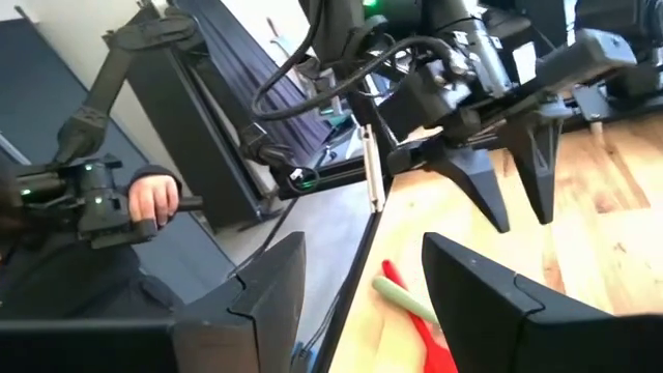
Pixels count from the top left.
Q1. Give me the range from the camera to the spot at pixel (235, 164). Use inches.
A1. 104.3 inches

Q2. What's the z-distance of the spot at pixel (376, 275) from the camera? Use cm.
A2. 43.4 centimetres

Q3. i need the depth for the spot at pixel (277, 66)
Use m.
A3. 3.175 metres

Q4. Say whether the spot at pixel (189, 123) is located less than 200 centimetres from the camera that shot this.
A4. No

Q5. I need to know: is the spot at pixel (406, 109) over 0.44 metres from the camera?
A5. No

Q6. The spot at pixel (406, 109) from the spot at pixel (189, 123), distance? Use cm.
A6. 259.8 centimetres

